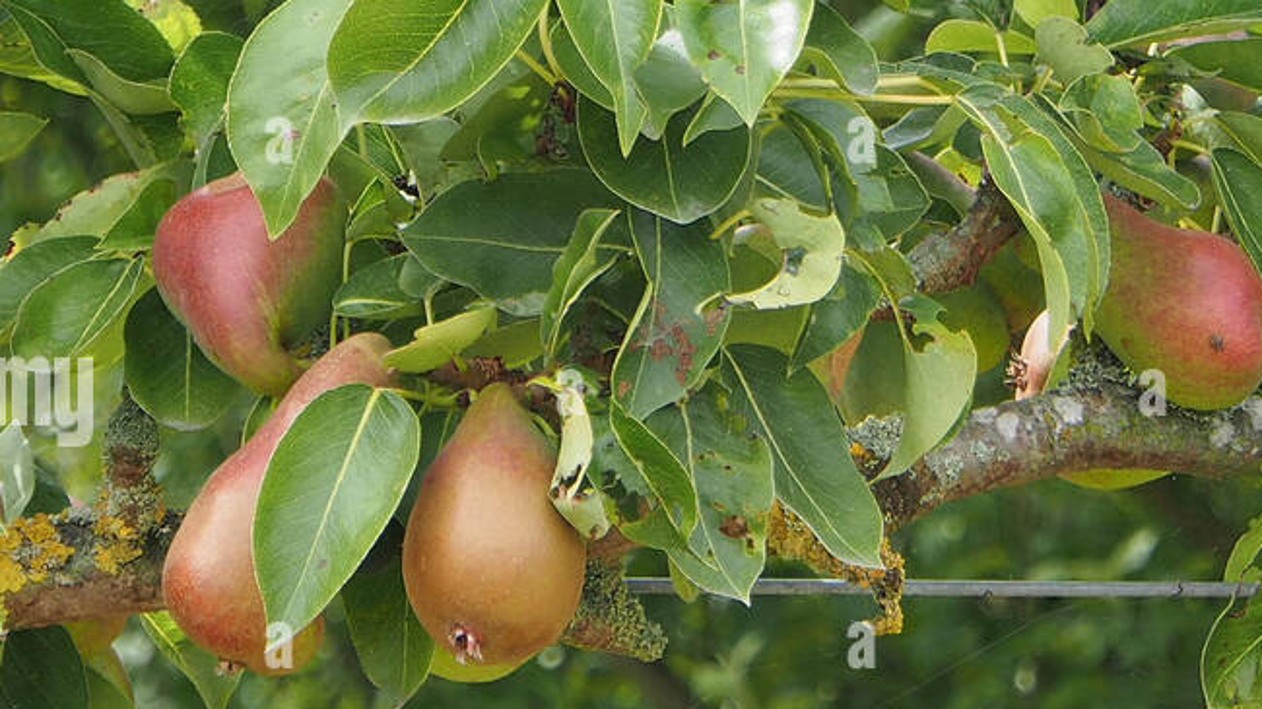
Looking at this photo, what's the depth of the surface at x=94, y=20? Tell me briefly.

I'd say 129.6 cm.

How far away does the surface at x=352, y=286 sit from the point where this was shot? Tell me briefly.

Looks like 119.6 cm.

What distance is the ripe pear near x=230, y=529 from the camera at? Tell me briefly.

Estimated at 120.3 cm.

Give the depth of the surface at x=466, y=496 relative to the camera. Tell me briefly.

116.9 cm.

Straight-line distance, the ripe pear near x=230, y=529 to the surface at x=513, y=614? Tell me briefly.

Around 9.5 cm, point to point.

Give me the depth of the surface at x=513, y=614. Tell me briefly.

It's about 116.6 cm away.

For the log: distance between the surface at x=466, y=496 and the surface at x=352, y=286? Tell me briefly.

That's roughly 7.2 cm.

